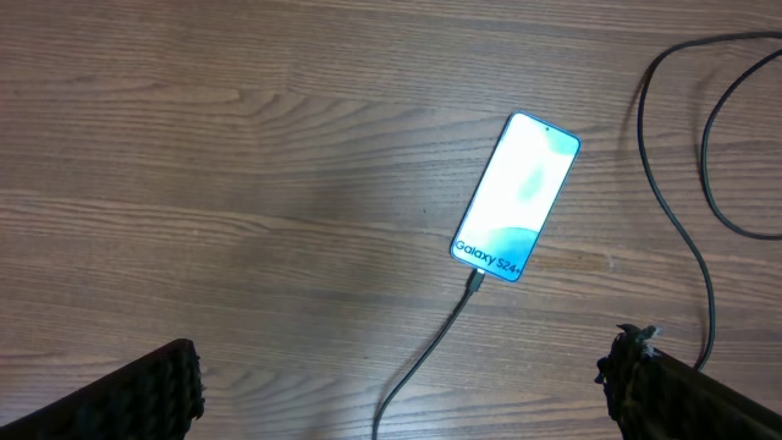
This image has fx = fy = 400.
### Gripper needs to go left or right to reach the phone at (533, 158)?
Right

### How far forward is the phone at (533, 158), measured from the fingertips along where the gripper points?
12.1in

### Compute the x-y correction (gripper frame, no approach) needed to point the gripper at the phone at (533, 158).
5.5in to the right; 1.7in down

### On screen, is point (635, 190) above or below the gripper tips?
Above

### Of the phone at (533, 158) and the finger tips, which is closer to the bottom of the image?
The finger tips

